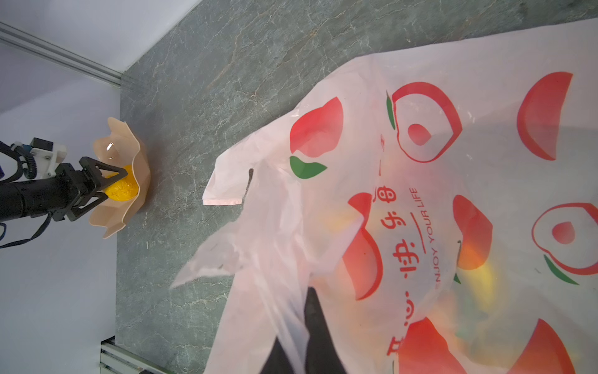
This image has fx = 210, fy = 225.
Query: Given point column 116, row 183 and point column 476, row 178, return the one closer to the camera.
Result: Point column 476, row 178.
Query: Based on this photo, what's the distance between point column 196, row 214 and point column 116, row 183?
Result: ~219 mm.
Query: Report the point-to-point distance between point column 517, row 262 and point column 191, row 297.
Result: ~451 mm.
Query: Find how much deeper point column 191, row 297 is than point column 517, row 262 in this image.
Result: ~217 mm.
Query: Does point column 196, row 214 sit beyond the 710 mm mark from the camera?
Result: No.
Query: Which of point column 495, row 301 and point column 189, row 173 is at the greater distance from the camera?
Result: Point column 189, row 173.
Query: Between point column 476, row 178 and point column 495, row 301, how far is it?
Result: ~94 mm.
